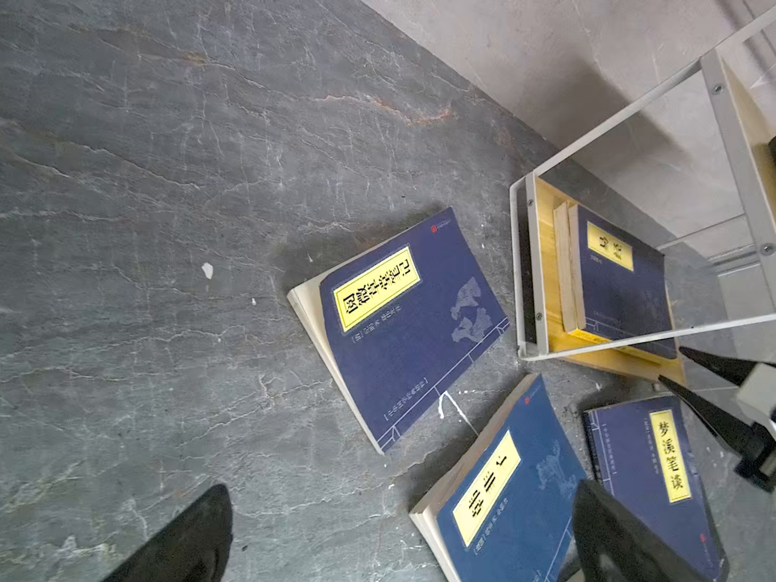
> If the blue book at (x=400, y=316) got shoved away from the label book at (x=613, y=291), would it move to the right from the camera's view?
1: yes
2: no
2
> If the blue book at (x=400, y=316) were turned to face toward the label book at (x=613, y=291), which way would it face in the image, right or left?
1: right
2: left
1
